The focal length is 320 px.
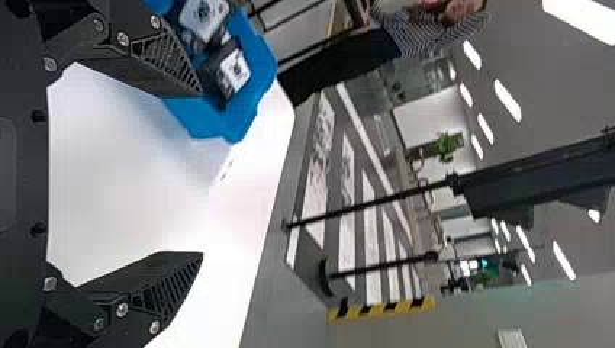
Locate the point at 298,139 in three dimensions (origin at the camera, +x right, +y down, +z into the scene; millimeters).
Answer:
(-136, -309, 2986)

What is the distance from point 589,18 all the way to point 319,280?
3322mm

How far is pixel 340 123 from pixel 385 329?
2.948 meters

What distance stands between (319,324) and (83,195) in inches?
87.29

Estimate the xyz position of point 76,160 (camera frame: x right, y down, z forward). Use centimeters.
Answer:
(-24.2, -1.3, 32.0)

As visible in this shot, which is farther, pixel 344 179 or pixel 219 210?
pixel 344 179

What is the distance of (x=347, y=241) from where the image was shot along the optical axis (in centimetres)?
331.0

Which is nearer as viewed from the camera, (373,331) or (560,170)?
(560,170)

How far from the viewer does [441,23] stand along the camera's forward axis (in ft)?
6.357

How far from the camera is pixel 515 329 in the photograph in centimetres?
178.5

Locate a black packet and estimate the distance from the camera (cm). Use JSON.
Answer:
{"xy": [225, 71], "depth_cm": 54.3}

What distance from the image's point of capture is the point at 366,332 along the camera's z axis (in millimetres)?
2173

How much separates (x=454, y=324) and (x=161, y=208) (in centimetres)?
210.3

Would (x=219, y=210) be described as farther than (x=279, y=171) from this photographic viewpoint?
No

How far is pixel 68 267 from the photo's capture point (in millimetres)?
286

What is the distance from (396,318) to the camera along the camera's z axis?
2.150m

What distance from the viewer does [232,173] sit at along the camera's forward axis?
55.0 cm

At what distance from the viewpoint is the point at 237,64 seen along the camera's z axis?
568 mm
